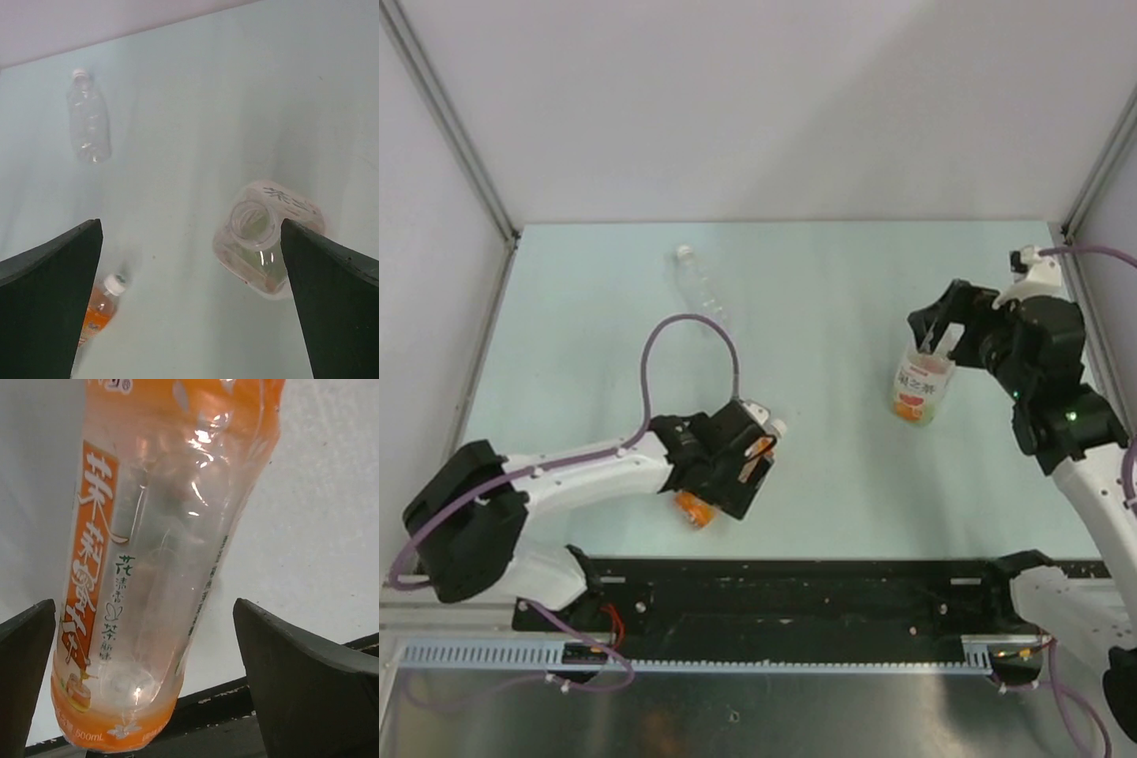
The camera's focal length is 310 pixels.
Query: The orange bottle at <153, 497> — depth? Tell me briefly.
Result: Roughly 8.6 cm from the viewpoint.
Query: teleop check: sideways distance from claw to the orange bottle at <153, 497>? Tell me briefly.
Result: Should be 0.3 cm right.
